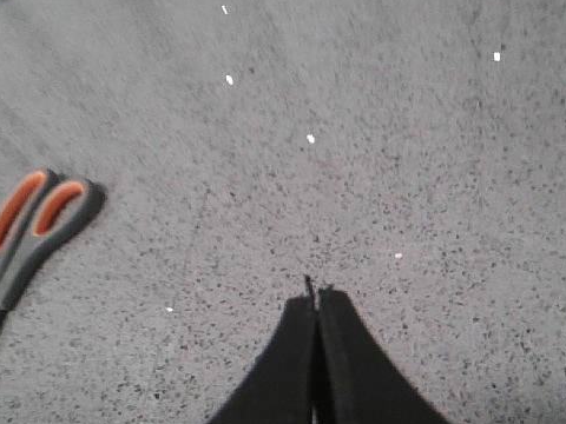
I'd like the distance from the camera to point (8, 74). About 56.0 cm
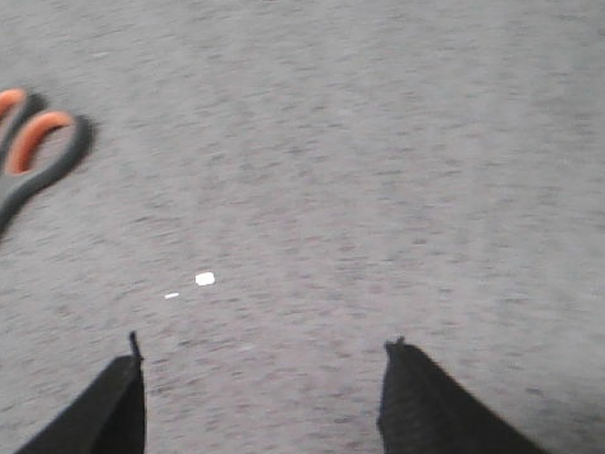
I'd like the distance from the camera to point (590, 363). About 23.9 cm
